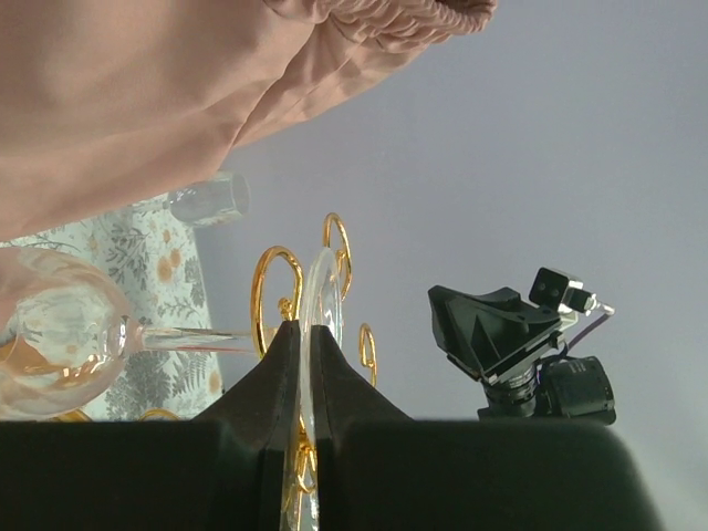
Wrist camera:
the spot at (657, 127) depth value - 75.1 centimeters.
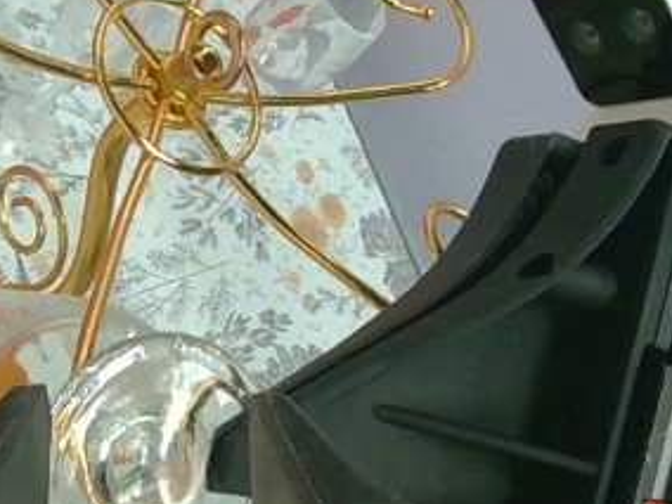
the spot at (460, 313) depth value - 22.6 centimeters.
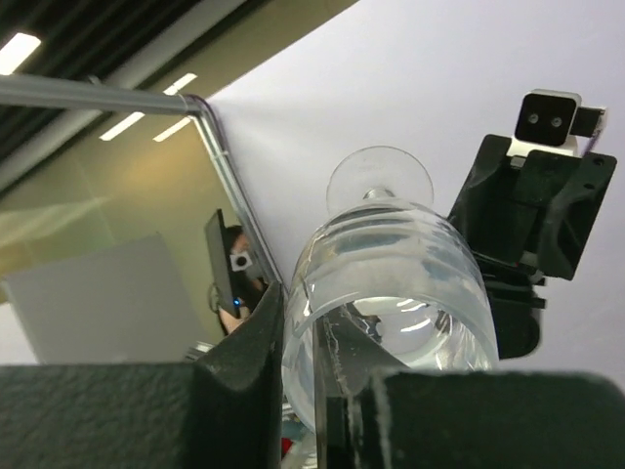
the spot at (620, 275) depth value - 68.5 centimeters.
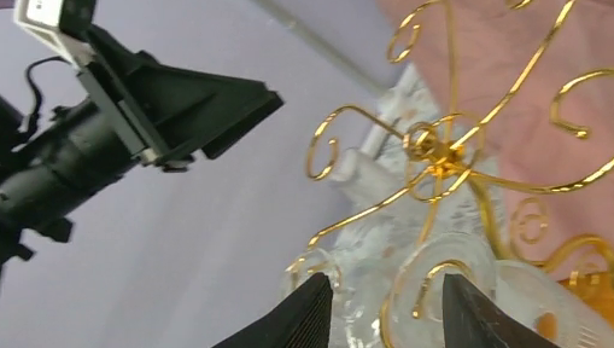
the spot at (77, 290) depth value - 80.7 centimeters.
